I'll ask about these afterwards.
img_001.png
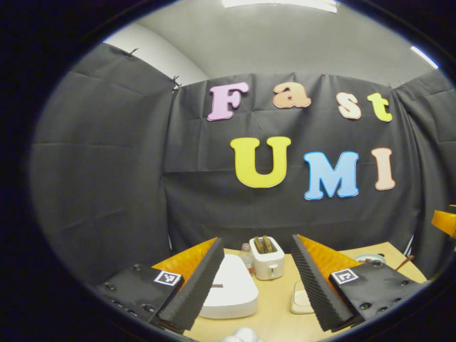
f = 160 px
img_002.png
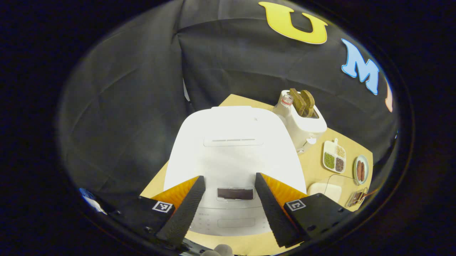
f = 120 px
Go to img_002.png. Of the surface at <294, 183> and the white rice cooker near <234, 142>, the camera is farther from the white rice cooker near <234, 142>.
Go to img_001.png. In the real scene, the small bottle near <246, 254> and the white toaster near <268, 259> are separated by 4.0 inches, point to point.
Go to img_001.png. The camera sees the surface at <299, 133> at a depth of 27.7 inches.
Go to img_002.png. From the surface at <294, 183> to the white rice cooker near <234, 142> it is 5.0 inches.
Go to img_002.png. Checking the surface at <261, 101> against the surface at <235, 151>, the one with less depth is the surface at <235, 151>.
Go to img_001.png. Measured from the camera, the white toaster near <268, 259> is 18.4 inches away.
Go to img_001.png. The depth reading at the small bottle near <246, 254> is 21.0 inches.
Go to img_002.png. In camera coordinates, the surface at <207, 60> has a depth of 18.0 inches.
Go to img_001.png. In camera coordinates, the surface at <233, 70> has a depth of 95.7 inches.
